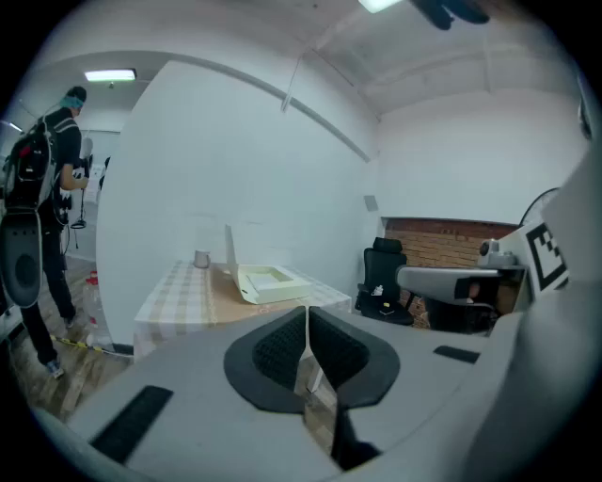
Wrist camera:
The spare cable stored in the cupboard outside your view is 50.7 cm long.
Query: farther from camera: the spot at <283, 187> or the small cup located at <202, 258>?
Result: spot at <283, 187>
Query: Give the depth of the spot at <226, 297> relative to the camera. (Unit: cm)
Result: 45.3
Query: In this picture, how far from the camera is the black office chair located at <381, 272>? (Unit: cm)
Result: 146.4
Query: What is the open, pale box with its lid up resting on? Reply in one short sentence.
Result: It is resting on a table covered with a checked tablecloth.
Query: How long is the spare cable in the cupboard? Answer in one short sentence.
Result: The spare cable is 50.7 cm long.
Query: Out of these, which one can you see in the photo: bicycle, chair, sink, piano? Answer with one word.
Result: Chair
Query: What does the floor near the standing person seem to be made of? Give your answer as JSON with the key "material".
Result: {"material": "wood or wood-look planks"}
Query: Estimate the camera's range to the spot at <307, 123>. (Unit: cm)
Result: 103.7
